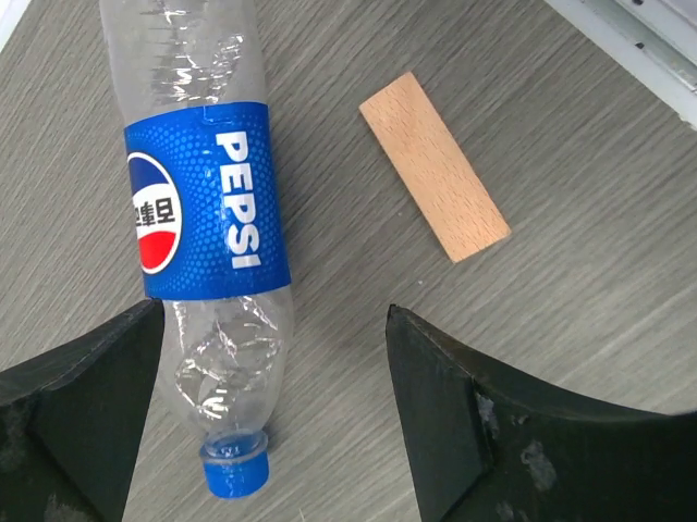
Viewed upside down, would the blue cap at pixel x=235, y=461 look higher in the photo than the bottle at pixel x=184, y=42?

yes

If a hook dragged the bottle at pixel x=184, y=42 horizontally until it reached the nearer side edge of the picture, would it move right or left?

left

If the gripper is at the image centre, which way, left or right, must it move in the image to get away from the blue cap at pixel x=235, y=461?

right

